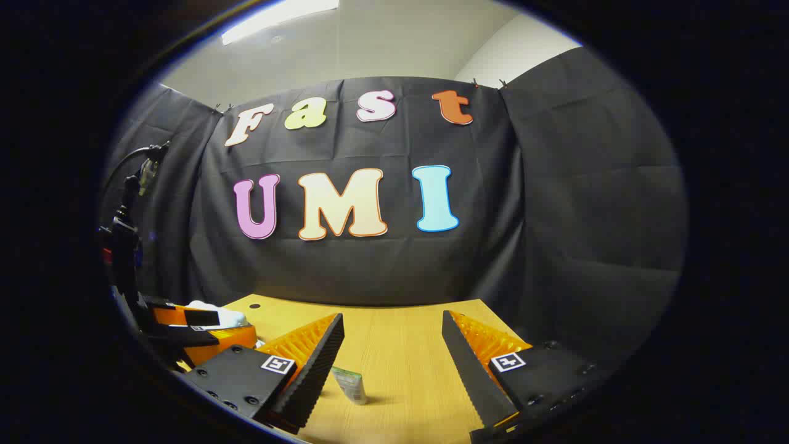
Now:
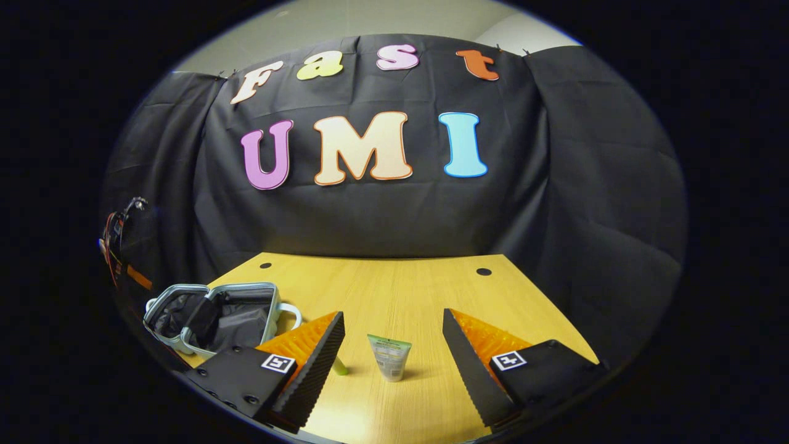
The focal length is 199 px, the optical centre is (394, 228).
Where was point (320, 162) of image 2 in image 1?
[304, 218]
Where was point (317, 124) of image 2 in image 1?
[301, 180]
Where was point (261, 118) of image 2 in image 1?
[251, 167]
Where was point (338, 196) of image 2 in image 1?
[320, 250]
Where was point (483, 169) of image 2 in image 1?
[454, 222]
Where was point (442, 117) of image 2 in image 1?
[416, 172]
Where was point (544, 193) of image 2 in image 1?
[520, 236]
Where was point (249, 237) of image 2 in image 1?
[240, 281]
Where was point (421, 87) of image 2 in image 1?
[396, 141]
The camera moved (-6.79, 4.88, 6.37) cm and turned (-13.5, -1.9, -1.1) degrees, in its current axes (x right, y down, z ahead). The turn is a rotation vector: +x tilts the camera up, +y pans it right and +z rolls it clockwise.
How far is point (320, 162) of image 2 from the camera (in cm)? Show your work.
In image 1: (304, 218)
Lens distortion: too large to triangulate
Depth by eye ≈ 69.4 cm
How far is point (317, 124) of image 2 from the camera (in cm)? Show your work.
In image 1: (301, 180)
Lens distortion: too large to triangulate
Depth by eye ≈ 65.8 cm
